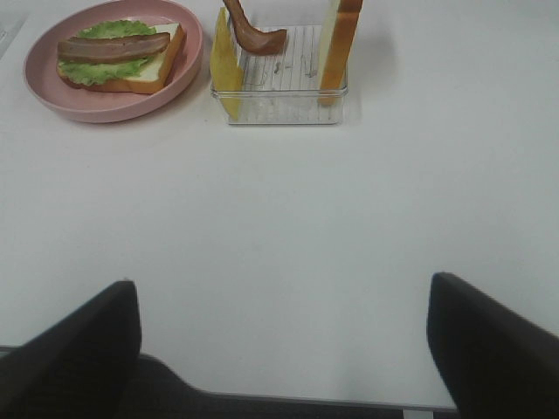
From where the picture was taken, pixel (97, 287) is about 36.2 cm away.
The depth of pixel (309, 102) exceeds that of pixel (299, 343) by 10.0 cm.
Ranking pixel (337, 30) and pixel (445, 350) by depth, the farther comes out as pixel (337, 30).
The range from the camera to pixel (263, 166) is 42.1 cm.
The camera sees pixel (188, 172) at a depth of 42.4 cm.
